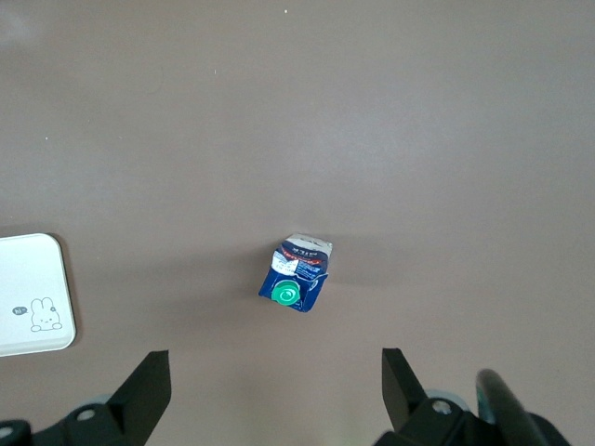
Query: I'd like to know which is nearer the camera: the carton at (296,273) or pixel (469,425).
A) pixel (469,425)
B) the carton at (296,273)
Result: A) pixel (469,425)
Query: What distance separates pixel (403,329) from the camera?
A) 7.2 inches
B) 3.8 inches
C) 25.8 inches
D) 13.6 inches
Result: C) 25.8 inches
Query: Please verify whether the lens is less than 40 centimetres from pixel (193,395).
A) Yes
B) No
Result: B) No
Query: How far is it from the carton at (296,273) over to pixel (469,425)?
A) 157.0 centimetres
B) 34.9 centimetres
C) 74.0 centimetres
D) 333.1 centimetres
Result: B) 34.9 centimetres
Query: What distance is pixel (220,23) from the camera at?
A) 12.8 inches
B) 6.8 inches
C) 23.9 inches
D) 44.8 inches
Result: C) 23.9 inches
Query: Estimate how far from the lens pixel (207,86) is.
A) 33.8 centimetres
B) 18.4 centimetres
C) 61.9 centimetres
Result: C) 61.9 centimetres
